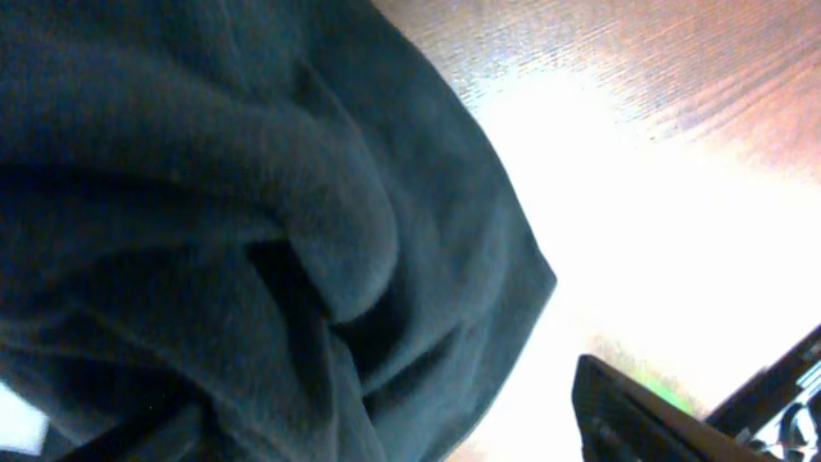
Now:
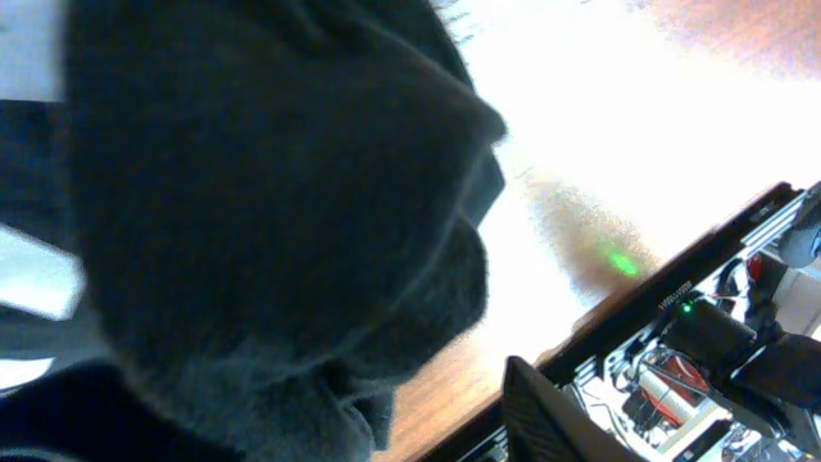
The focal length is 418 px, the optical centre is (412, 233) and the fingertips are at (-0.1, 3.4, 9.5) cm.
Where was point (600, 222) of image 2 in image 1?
[645, 369]
